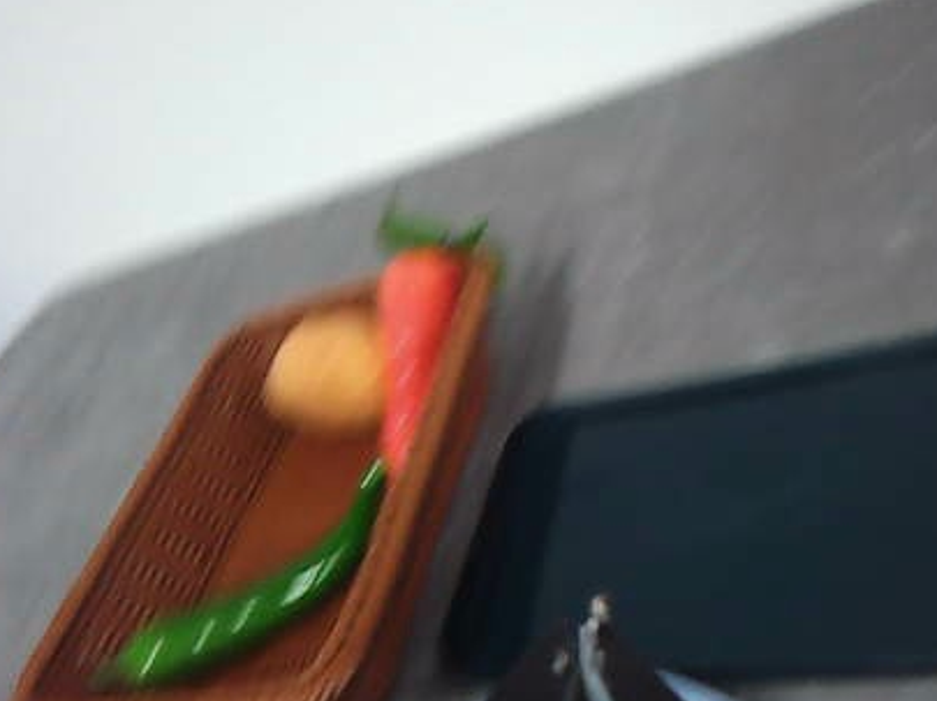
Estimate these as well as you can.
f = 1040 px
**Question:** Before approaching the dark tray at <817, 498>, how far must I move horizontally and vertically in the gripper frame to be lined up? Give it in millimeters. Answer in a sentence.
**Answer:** Aligning the claw with the dark tray at <817, 498> in the gripper's frame takes 96 millimeters to the right and 98 millimeters down.

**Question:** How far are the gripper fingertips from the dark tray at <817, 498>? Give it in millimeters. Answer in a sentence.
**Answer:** The separation between the fingertips and the dark tray at <817, 498> measures 300 millimeters.

